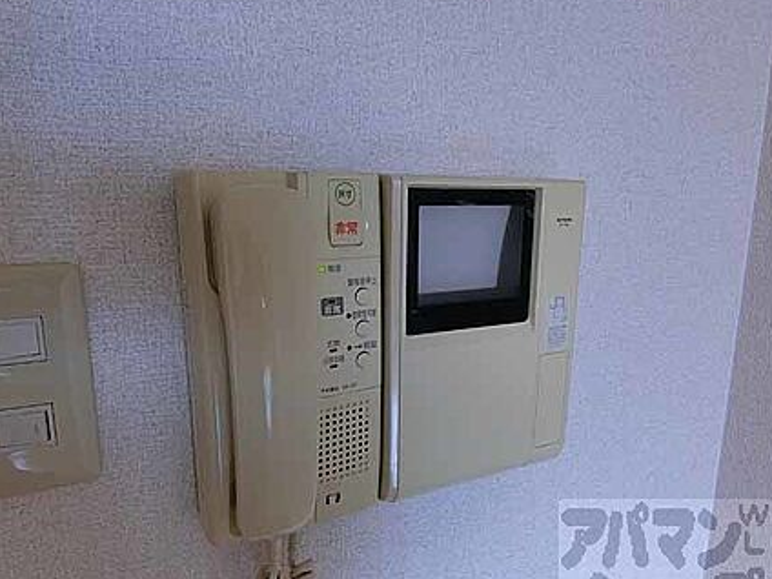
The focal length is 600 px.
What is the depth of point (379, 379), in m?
0.350
